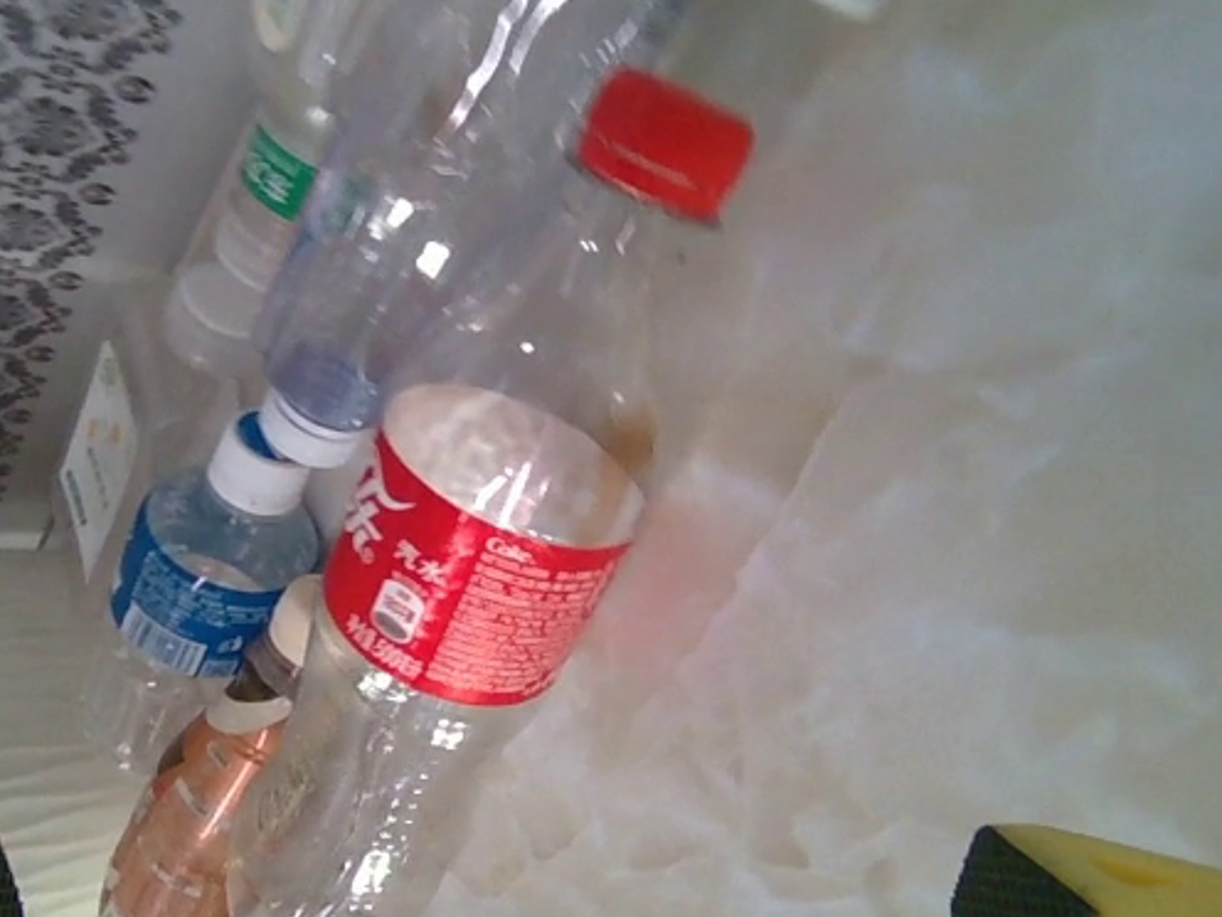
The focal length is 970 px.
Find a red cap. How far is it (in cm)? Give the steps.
Location: (661, 141)
Edge pixels: (590, 109), (737, 177)
Size in the image = √((737 − 590)² + (177 − 109)²) = 162 px
Actual size ≈ 2.9 cm
Depth = focal length × actual size / size in the image = 970 × 2.9 / 162 = 17.4 cm
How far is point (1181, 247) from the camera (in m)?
0.141
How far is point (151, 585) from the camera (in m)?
0.317
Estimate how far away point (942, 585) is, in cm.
17.0
